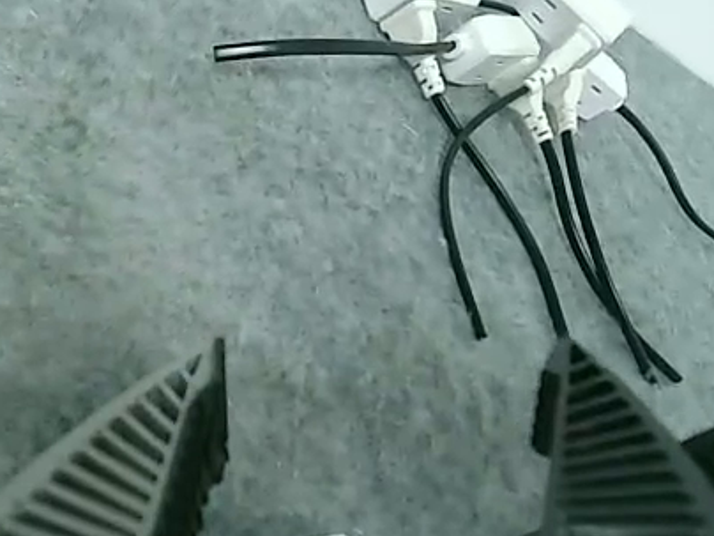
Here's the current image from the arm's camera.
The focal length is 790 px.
<question>Give me the range from the camera to the plug located at <495, 53>. [centimetres]</question>
<answer>35.1cm or so.</answer>
<question>For my lab report, what is the width of the plug located at <495, 53> in centimetres?</question>
<answer>I'd put it at 3.2cm.</answer>
